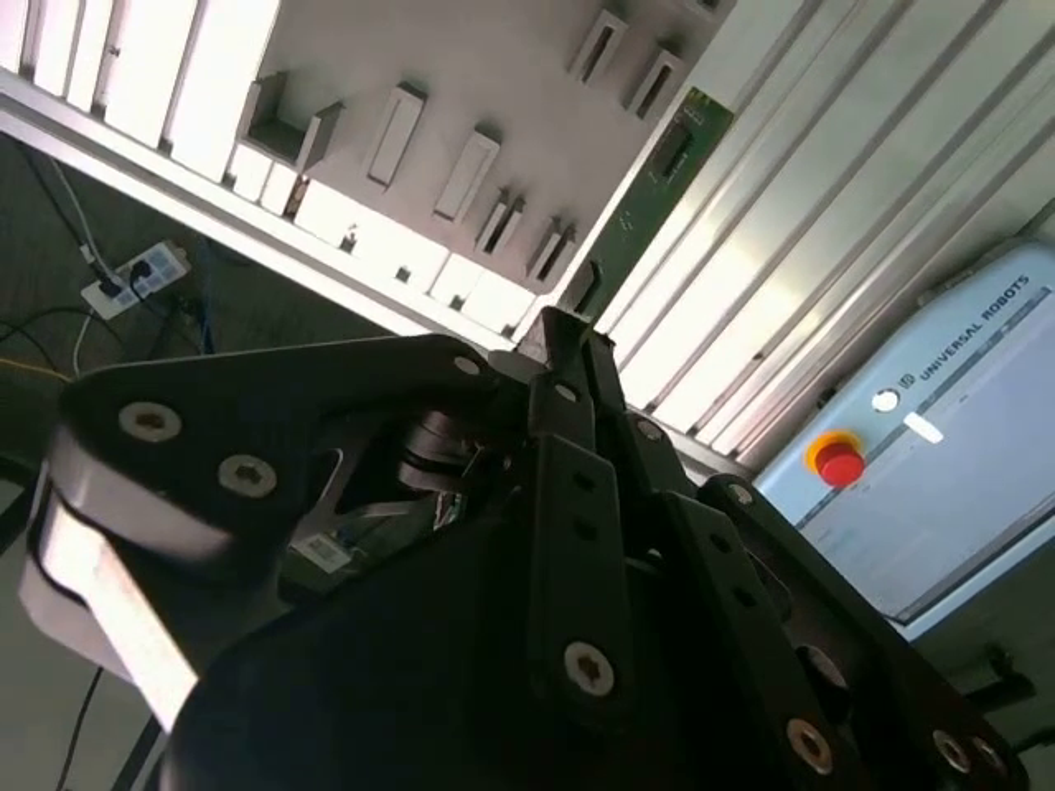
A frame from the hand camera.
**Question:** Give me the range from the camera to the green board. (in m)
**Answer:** 0.154

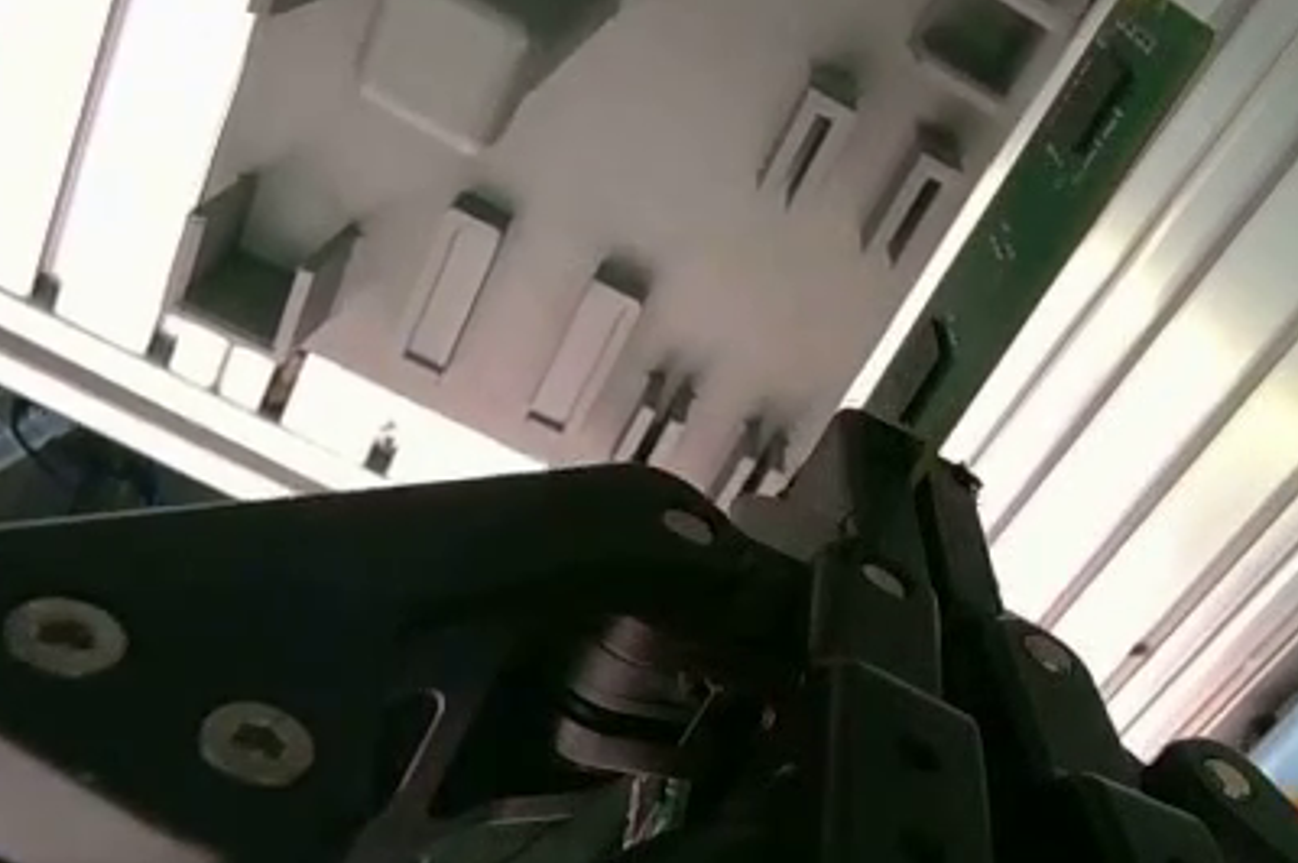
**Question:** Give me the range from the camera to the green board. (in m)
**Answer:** 0.151

